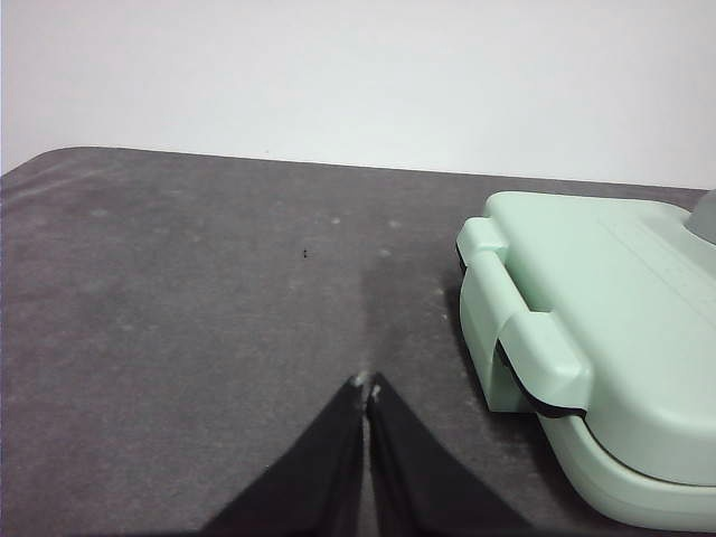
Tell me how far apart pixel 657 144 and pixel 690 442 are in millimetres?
655

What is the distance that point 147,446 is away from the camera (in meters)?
0.265

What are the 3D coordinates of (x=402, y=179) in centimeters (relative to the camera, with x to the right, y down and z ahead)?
(4.7, -11.9, 67.4)

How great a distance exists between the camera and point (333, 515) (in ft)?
0.258

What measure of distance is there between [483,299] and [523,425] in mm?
78

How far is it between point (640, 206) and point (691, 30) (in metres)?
0.419

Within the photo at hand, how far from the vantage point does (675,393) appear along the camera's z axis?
0.671 feet

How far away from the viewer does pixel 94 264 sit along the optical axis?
419 millimetres

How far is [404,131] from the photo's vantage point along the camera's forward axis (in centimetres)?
70.1

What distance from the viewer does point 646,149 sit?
0.729 m

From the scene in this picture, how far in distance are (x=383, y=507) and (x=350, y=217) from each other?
0.462 meters

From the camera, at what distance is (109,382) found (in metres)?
0.303

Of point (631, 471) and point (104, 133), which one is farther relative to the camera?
point (104, 133)

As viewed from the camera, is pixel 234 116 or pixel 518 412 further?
pixel 234 116

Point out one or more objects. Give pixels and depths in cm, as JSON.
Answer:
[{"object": "grill plate", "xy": [604, 337], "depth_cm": 23.4}]

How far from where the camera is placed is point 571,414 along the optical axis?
23.1cm

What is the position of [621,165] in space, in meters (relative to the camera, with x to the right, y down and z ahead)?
(0.369, -0.151, 0.739)

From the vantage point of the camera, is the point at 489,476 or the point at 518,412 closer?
the point at 489,476
